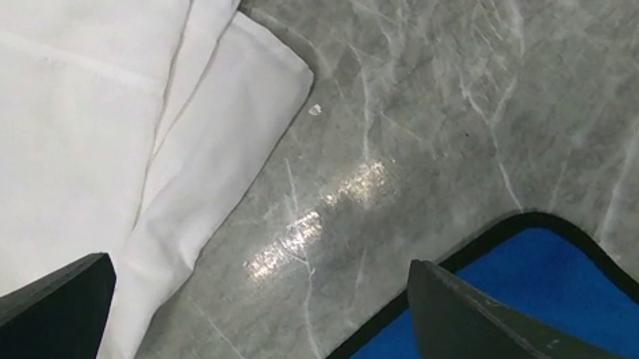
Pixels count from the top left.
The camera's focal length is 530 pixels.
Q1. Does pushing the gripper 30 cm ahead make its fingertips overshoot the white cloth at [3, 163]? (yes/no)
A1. yes

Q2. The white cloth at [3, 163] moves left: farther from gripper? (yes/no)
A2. yes

